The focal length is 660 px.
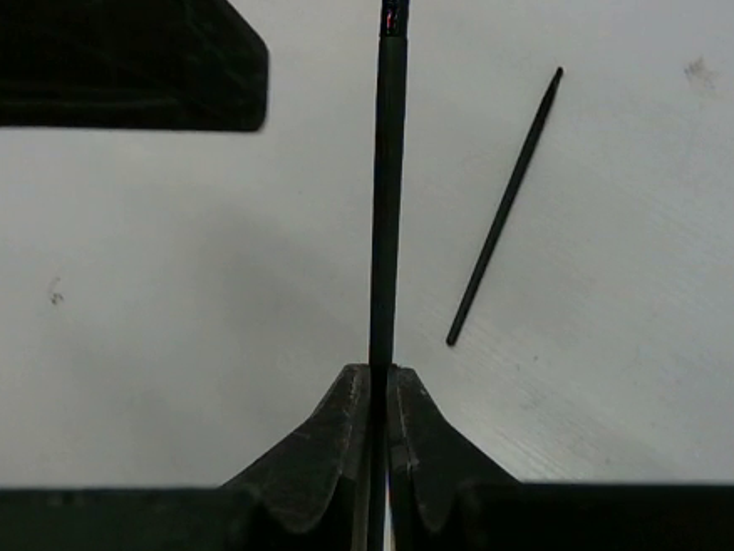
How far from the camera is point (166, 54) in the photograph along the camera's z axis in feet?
0.282

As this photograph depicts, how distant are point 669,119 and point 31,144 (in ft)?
1.220

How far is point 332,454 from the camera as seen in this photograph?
94 mm

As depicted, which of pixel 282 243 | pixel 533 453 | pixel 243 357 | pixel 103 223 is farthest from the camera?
pixel 103 223

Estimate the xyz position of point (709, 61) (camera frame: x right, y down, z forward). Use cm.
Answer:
(17.2, -10.7, 32.7)

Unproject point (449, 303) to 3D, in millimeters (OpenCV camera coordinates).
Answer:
(38, 13, 303)

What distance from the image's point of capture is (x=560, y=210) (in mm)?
311

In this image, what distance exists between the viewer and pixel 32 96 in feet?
0.267

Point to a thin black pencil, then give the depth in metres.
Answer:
(386, 191), 0.143 metres

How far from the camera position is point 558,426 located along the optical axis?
0.268 m

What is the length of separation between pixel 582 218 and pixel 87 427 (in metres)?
0.257

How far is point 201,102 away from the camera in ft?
0.293

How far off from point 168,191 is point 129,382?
11.1 cm

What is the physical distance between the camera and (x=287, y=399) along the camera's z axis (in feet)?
0.990

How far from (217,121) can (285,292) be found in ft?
0.782

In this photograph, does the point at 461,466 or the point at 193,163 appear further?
the point at 193,163

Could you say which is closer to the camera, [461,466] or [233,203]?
[461,466]

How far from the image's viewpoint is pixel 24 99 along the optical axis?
8.1 cm
